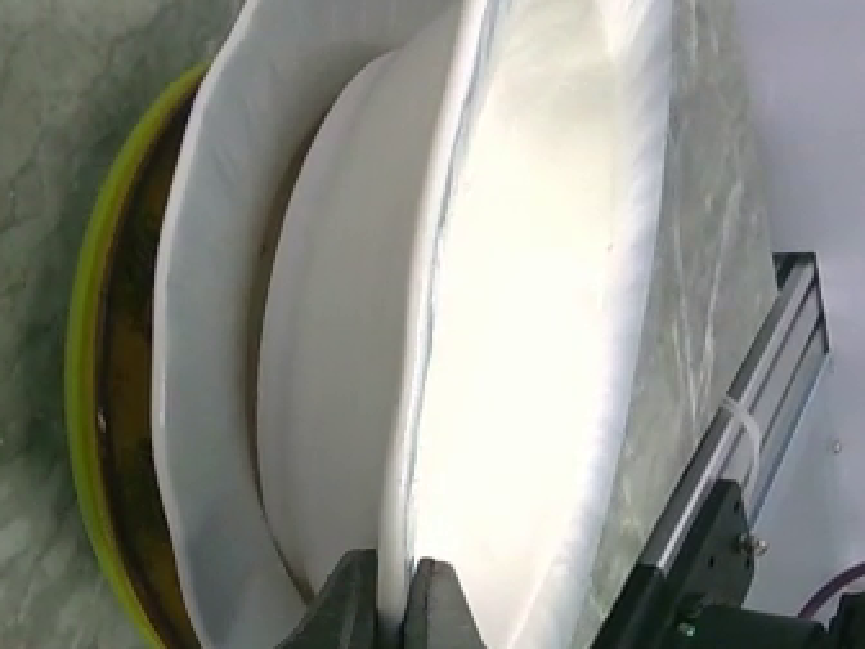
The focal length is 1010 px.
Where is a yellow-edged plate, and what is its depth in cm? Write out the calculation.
Location: (114, 351)
Edges: (134, 128), (143, 638)
Size in the image = √((143 − 134)² + (638 − 128)²) = 510 px
Physical size ≈ 10.3 cm
Depth = focal length × physical size ÷ size in the image = 1010 × 10.3 ÷ 510 = 20.4 cm
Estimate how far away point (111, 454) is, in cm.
19.0
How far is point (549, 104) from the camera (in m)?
0.236
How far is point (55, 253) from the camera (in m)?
0.198
